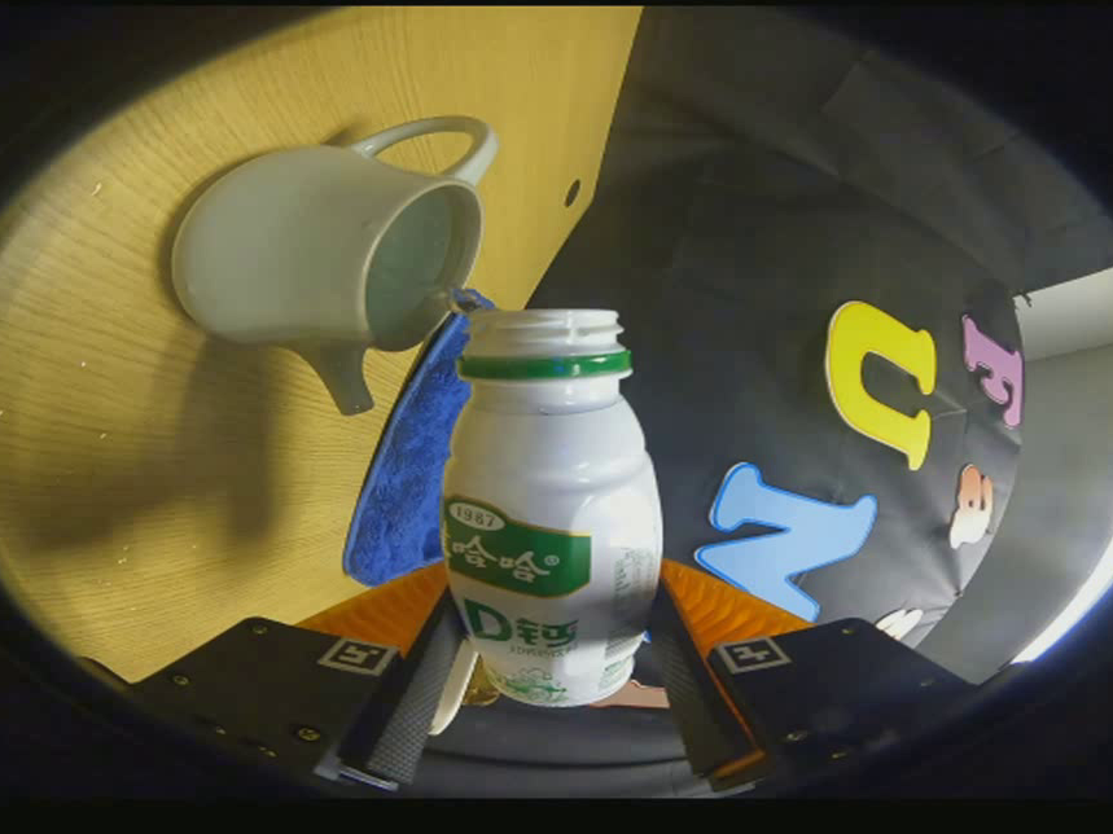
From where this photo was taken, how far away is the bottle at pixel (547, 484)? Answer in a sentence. From the viewpoint of this photo, the bottle at pixel (547, 484) is 8.6 cm away.
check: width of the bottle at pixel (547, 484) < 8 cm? yep
